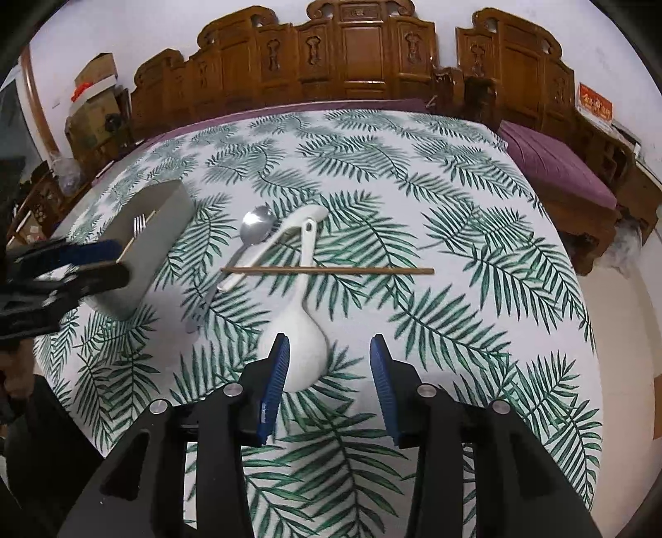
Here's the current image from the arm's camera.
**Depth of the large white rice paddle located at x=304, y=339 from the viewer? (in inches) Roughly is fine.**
roughly 7 in

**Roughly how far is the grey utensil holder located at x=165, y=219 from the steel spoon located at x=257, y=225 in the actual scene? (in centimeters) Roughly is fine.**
roughly 14 cm

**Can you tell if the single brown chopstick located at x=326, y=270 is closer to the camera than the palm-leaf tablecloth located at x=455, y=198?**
yes

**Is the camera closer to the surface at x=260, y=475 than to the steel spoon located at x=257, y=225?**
yes

